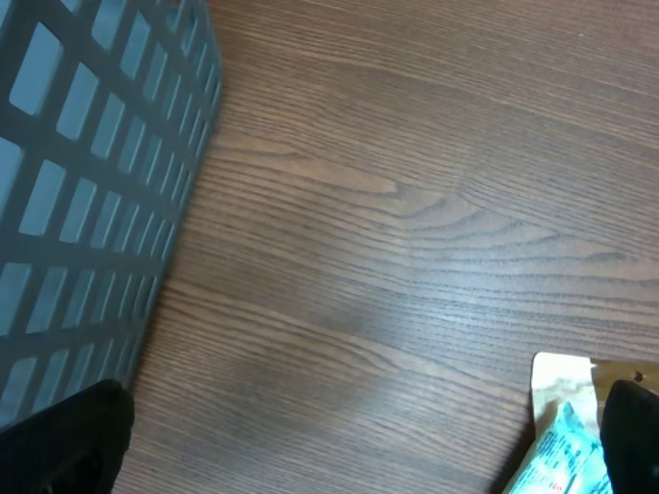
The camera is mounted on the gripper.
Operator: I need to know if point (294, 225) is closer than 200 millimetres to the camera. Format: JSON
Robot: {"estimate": false}
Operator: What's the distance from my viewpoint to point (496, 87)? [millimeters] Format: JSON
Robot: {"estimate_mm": 357}
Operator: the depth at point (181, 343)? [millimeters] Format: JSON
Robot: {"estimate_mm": 340}
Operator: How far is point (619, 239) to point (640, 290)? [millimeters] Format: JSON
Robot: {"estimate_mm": 43}
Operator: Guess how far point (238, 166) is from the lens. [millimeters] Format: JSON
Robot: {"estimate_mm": 356}
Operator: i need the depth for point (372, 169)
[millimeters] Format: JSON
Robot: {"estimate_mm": 352}
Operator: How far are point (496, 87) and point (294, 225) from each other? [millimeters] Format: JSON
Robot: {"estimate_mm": 201}
